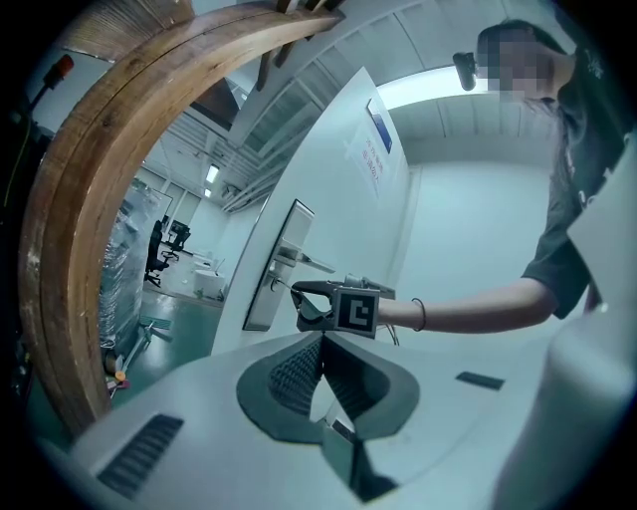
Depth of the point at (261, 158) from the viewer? 87.3 in
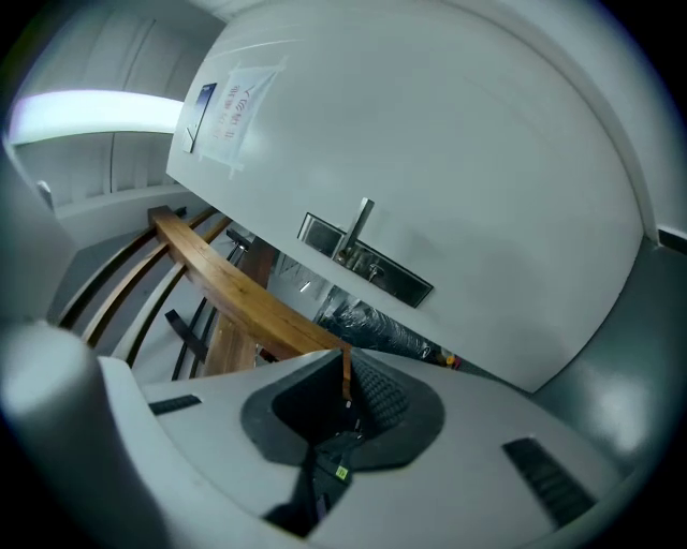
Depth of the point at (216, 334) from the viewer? 22.3 in
